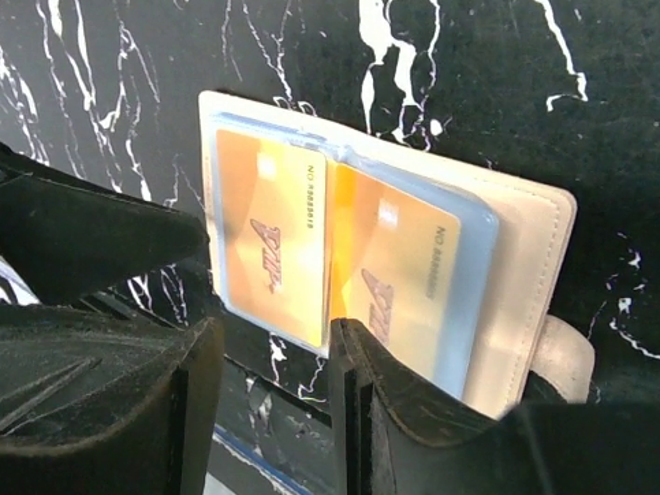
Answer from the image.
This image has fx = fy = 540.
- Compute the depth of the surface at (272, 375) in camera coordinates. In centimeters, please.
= 28.2
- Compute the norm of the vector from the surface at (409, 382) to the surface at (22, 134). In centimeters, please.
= 40.2
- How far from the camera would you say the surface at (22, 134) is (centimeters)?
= 39.4
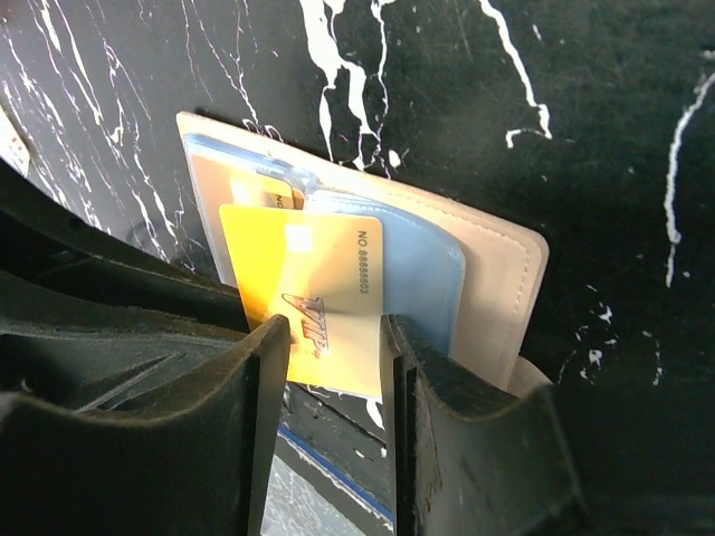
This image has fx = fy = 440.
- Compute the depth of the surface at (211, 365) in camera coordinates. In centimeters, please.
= 9.5
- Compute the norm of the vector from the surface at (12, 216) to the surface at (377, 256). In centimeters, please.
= 11.4
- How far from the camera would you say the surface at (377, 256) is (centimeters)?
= 13.4
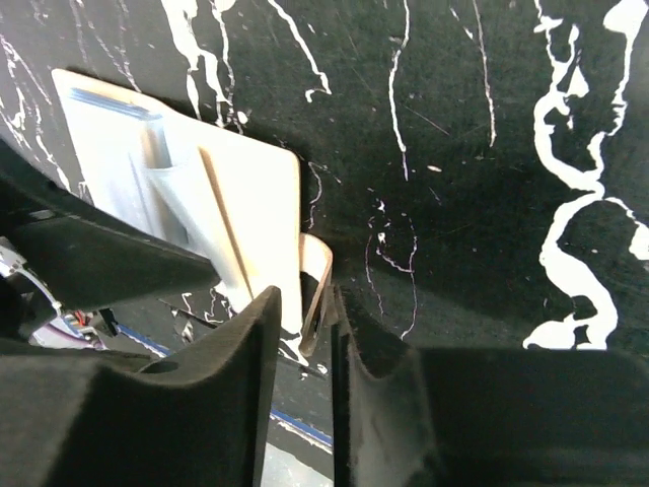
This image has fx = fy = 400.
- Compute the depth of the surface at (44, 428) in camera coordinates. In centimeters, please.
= 3.1
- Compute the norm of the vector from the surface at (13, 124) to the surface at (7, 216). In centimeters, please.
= 17.1
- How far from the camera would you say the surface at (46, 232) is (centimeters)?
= 16.0
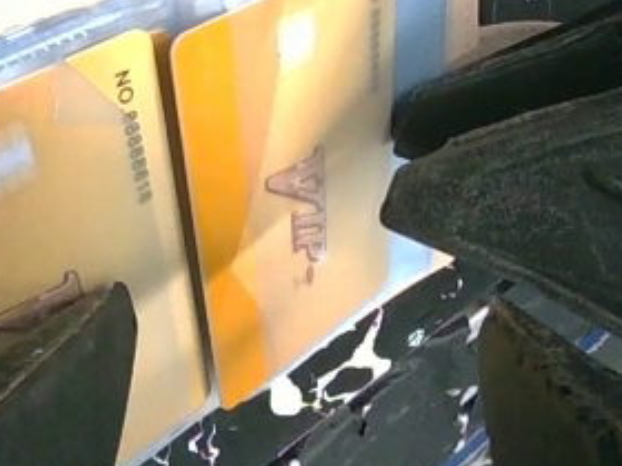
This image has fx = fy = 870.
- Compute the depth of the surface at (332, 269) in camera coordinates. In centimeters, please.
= 18.8
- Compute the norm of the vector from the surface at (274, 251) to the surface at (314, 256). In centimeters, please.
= 1.3
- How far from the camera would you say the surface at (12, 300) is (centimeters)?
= 13.4
